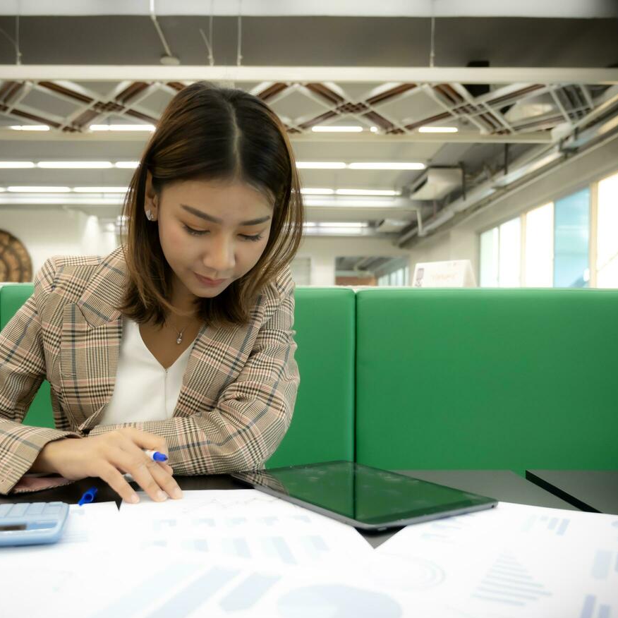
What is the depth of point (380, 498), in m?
0.670
